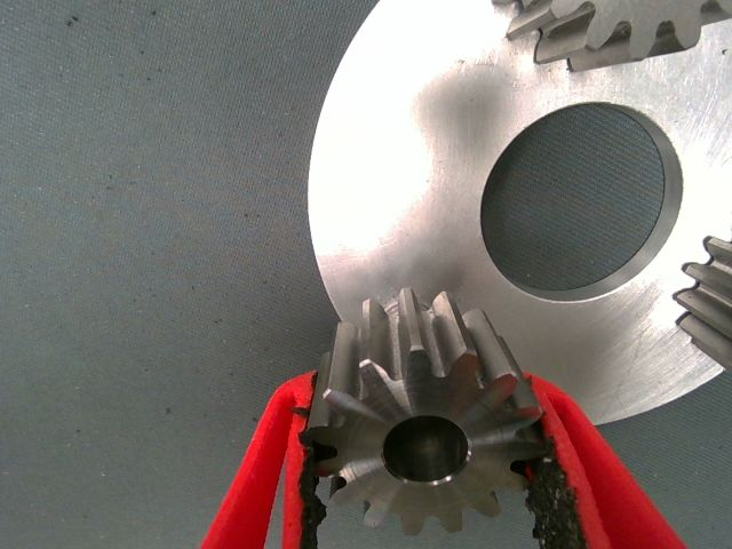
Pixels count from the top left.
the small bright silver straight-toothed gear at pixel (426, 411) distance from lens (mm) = 75
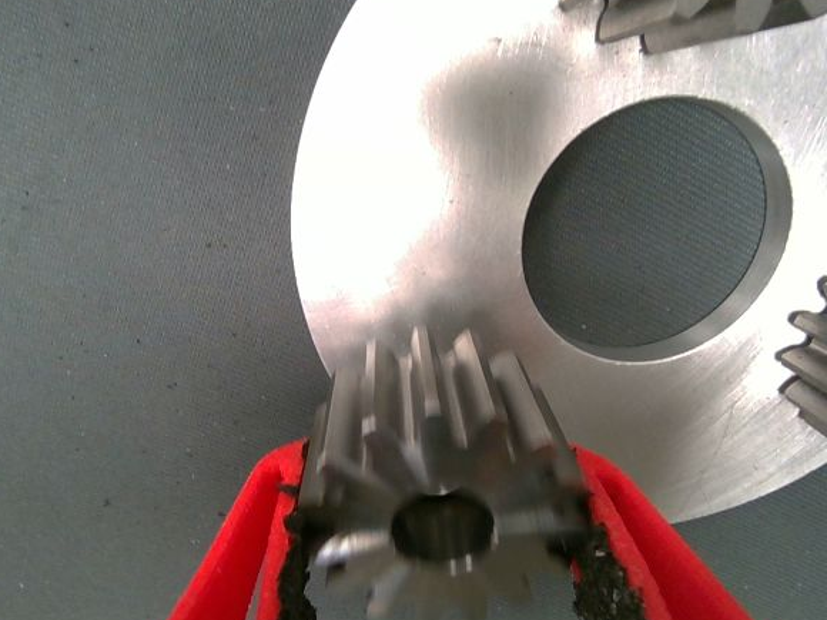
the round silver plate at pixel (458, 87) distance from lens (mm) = 96
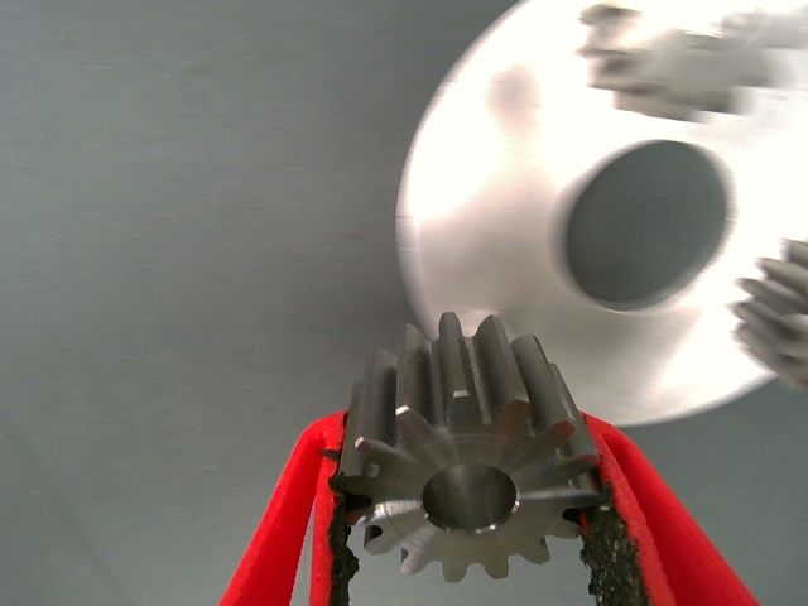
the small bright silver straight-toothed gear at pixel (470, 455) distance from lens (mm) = 74
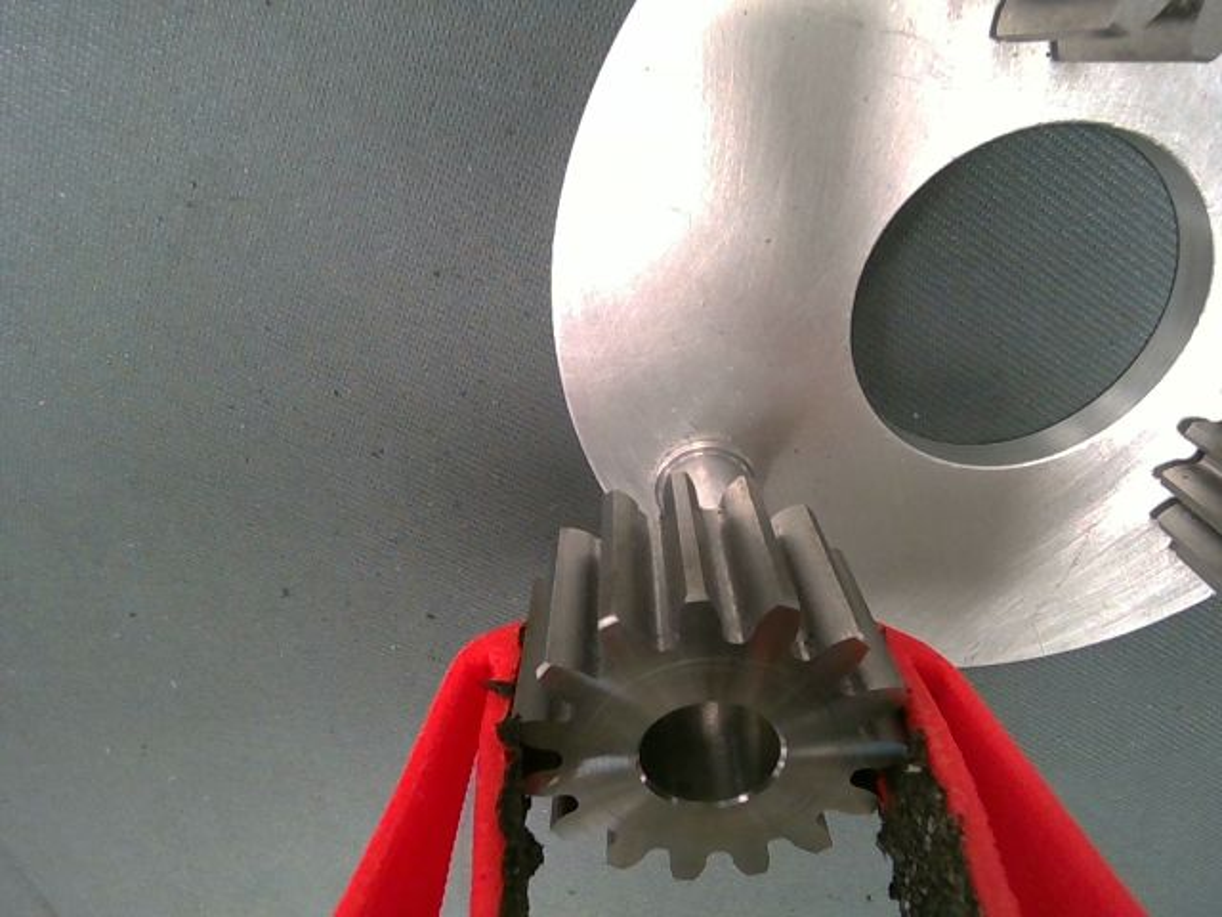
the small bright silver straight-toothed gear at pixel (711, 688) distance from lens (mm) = 74
